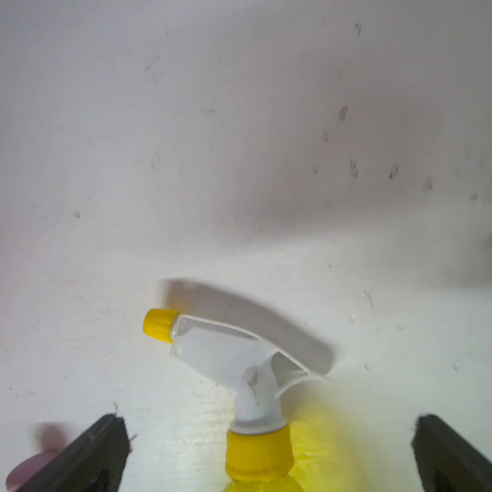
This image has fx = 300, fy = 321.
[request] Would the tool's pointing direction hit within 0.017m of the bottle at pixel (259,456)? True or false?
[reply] false
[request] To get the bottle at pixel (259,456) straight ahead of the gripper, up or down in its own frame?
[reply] down
